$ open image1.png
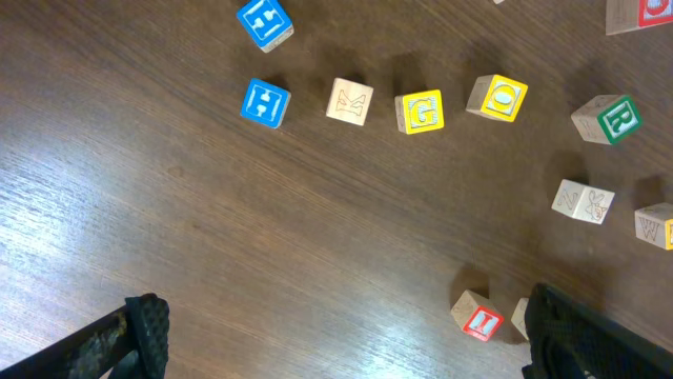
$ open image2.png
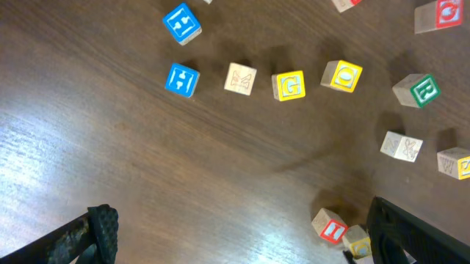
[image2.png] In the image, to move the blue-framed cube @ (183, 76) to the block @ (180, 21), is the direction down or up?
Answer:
Up
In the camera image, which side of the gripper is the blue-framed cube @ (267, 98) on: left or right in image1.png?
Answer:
Left
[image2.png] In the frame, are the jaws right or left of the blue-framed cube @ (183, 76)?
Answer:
Right
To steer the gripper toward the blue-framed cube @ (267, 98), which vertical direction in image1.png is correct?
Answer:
Up
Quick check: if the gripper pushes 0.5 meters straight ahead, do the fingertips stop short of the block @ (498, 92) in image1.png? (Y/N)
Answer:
N
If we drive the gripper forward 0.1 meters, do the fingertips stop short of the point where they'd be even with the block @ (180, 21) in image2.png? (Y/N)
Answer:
Y
